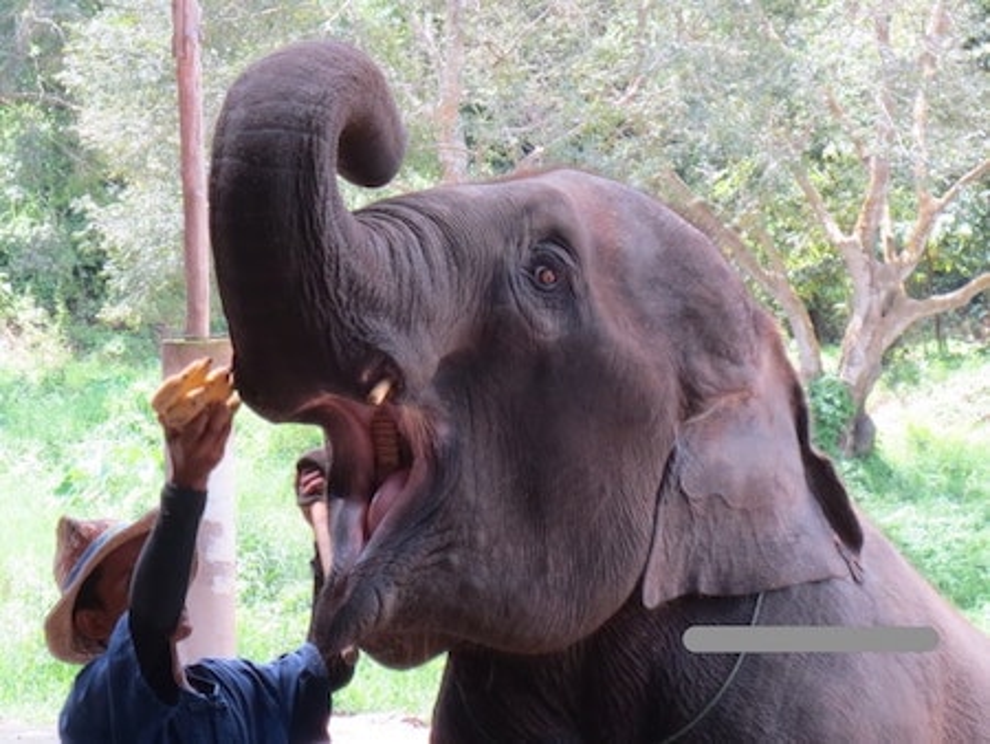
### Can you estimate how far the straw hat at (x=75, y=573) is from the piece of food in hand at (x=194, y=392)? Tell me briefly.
Looks like 1.09m.

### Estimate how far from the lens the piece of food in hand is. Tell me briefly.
Approximately 3.16m.

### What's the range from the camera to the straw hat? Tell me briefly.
It's 4.15m away.

